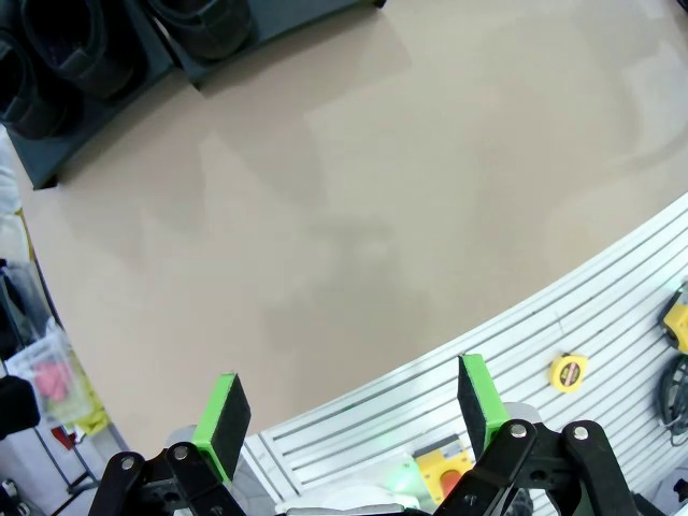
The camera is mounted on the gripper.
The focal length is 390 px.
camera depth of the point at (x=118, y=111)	32.8 centimetres
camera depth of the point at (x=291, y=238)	39.5 centimetres
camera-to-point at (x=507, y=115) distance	38.7 centimetres
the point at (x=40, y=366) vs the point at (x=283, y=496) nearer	the point at (x=283, y=496)
